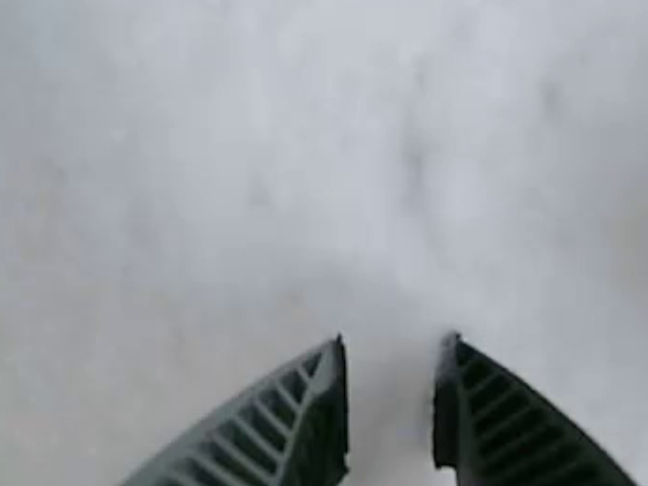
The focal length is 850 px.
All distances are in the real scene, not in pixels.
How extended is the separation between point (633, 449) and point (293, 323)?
0.066m

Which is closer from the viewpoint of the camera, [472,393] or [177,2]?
[472,393]

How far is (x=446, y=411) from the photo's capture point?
12.8 cm

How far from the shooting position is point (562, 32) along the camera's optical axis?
15.3 cm

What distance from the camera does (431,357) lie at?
15.7 cm

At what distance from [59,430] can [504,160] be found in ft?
0.337

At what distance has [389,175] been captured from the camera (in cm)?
15.9

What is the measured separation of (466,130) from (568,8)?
2.9cm

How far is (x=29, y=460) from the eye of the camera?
17.7 centimetres

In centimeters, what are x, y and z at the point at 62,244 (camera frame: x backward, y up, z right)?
(-17.5, 0.0, -5.2)

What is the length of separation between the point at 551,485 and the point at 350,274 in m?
0.068

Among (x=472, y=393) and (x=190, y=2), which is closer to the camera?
(x=472, y=393)

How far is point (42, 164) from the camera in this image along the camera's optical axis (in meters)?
0.176

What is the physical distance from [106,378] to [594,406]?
0.309ft

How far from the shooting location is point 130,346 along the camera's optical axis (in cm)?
17.2

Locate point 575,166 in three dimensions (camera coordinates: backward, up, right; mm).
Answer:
(-151, 14, 46)

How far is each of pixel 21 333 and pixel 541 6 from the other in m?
0.121

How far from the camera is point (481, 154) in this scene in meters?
0.155

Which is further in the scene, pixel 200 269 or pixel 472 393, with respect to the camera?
pixel 200 269

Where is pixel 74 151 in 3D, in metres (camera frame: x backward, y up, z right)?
(-0.175, 0.019, -0.050)

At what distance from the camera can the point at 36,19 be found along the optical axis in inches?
6.98
